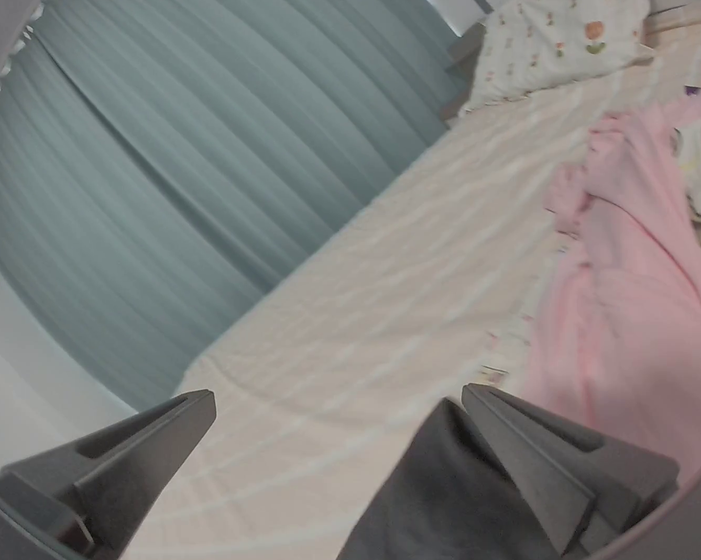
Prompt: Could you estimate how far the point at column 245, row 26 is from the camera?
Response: From where the picture was taken, the point at column 245, row 26 is about 88.8 centimetres away.

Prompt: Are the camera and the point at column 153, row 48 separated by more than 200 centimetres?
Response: no

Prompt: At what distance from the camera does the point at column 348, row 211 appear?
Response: The distance from the camera to the point at column 348, row 211 is 131.1 centimetres.

